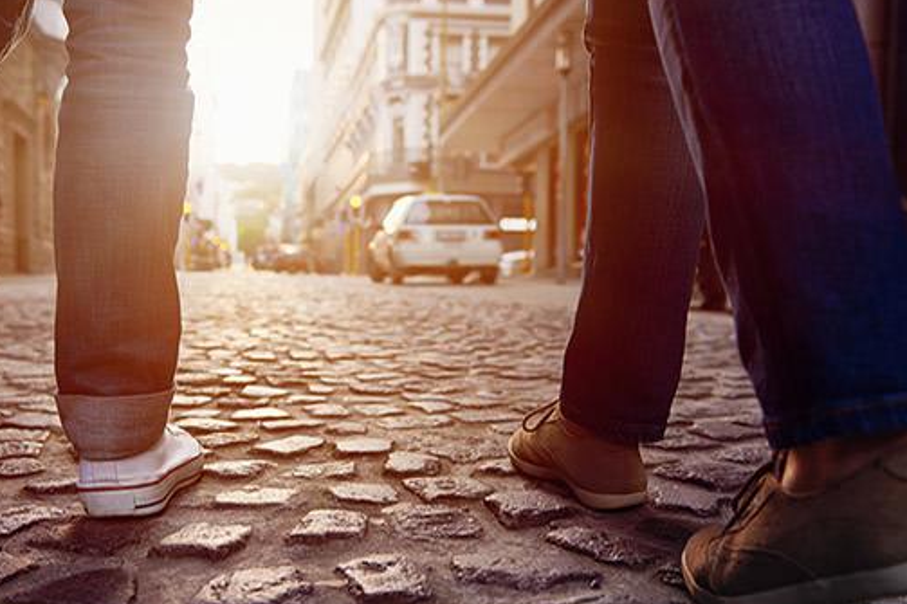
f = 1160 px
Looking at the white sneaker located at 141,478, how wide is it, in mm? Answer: ~82 millimetres
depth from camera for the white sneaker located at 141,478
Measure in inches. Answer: ~61.6 inches
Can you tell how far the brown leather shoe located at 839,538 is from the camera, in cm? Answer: ~105.4 centimetres
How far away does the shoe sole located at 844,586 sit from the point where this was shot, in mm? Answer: ~1057 millimetres
